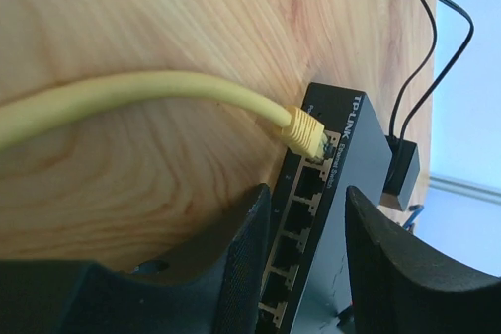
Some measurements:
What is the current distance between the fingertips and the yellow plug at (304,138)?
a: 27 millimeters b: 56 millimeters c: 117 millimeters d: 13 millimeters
a
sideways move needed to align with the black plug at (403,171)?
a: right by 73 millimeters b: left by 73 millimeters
a
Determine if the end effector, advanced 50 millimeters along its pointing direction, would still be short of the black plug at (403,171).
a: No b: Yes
b
